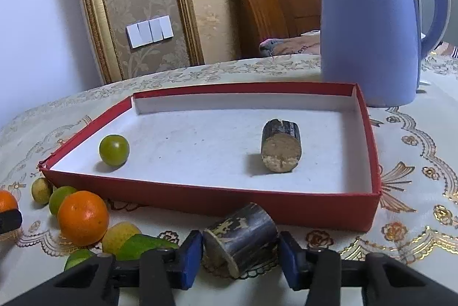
If the image were flipped left-to-right, on which side of the yellow fruit at 41,190 would the tall blue kettle at 373,45 be, right or left?
A: right
B: left
Answer: B
Suppose a bug flipped the camera feed horizontally. Would the yellow fruit at 41,190 then show up to the right or left of the dark cut cylinder chunk at 281,150?
A: left
B: right
Answer: B
In image coordinates where y increases downward, which object has the smaller y value: the tall blue kettle at 373,45 or the dark cut cylinder chunk at 281,150?
A: the dark cut cylinder chunk
B: the tall blue kettle
Answer: B
To stop the tall blue kettle at 373,45 from being pushed sideways into the dark cut cylinder chunk at 281,150, which side of the tall blue kettle at 373,45 should a stopper go on, right or left, as the camera sees it?
A: left
B: right
Answer: A
